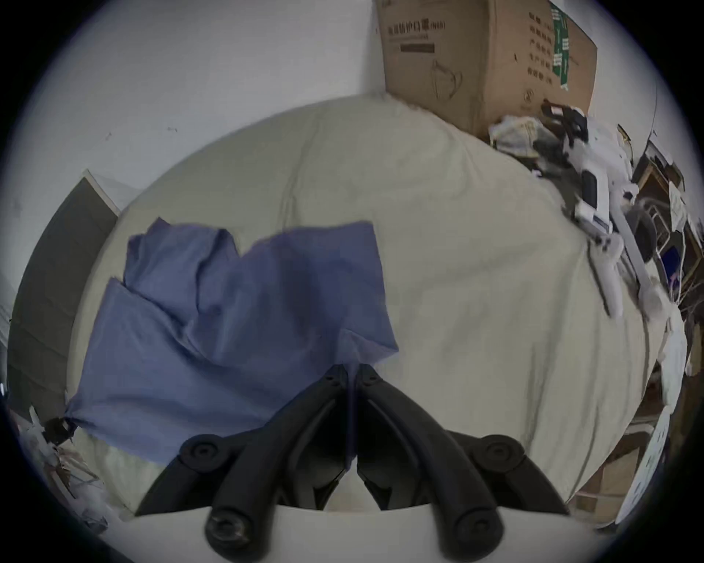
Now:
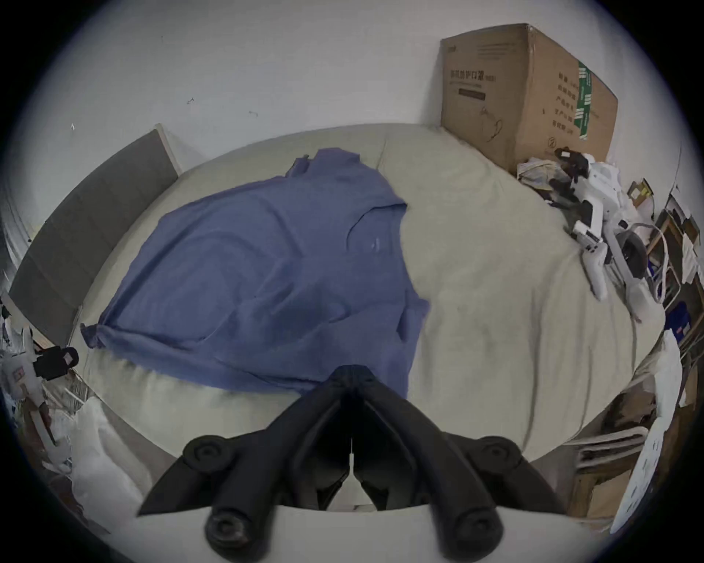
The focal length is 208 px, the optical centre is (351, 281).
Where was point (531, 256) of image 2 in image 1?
[530, 286]
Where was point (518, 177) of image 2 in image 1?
[492, 143]
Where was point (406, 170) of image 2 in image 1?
[333, 165]
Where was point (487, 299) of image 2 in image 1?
[457, 406]
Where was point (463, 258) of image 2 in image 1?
[420, 331]
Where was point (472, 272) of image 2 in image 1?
[435, 358]
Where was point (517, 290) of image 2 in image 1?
[508, 369]
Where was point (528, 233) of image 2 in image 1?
[522, 240]
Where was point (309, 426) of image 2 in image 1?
on the gripper
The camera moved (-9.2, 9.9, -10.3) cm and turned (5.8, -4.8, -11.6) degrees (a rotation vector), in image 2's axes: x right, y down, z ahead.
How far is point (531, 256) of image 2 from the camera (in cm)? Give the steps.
In image 1: (530, 286)
Lens distortion: too large to triangulate
Depth: about 24.5 cm
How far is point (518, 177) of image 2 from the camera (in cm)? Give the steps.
In image 1: (492, 143)
Lens distortion: too large to triangulate
Depth: about 40.2 cm
